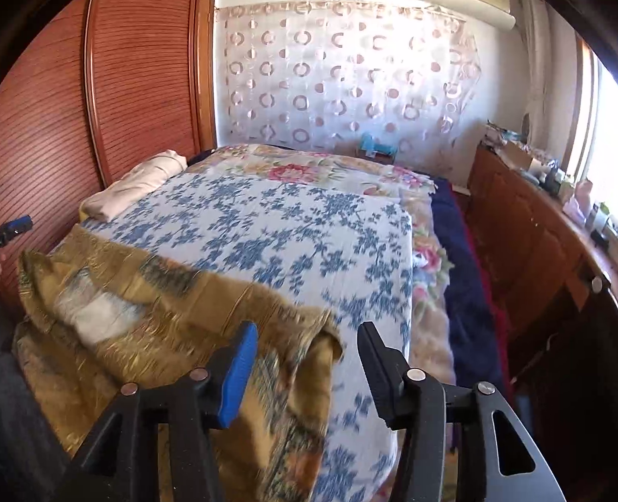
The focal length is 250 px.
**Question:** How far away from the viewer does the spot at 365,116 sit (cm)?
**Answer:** The spot at 365,116 sits about 179.1 cm away.

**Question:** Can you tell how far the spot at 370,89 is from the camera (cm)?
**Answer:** Approximately 163.7 cm.

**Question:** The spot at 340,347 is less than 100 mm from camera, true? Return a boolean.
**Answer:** False

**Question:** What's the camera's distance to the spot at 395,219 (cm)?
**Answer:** 37.4 cm, roughly.

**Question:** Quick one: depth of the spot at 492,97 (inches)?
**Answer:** It's 51.5 in away.

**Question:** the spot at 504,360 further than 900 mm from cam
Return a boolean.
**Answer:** False

